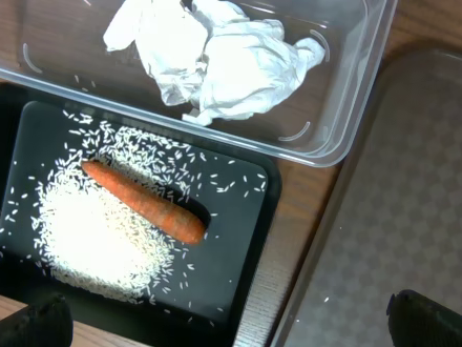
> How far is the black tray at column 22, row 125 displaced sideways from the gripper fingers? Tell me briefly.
Something like 202 mm left.
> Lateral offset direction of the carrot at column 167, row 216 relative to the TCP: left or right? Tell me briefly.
Hmm, left.
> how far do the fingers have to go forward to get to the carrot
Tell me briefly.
About 189 mm, forward only.
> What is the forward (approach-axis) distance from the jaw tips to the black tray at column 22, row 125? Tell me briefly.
255 mm.
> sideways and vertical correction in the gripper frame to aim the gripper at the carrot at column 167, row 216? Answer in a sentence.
It's 52 mm left and 81 mm down in the gripper's frame.
